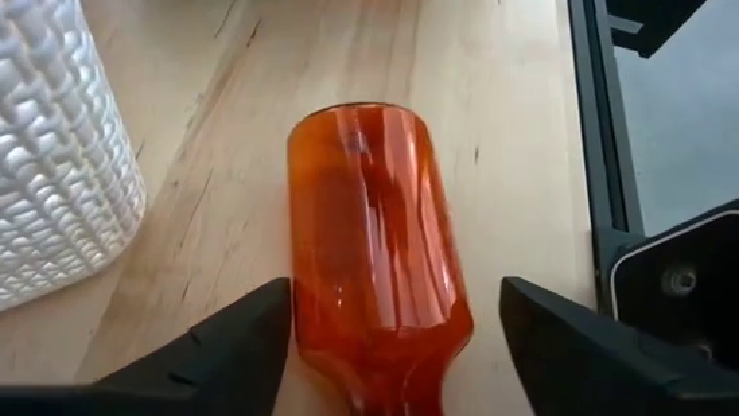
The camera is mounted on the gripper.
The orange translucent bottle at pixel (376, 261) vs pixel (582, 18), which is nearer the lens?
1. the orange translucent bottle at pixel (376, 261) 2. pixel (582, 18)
1. the orange translucent bottle at pixel (376, 261)
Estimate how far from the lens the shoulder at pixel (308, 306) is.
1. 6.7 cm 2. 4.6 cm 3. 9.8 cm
3. 9.8 cm
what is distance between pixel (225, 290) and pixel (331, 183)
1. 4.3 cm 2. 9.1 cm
1. 4.3 cm
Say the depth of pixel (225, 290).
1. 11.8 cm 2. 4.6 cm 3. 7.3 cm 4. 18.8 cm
1. 11.8 cm
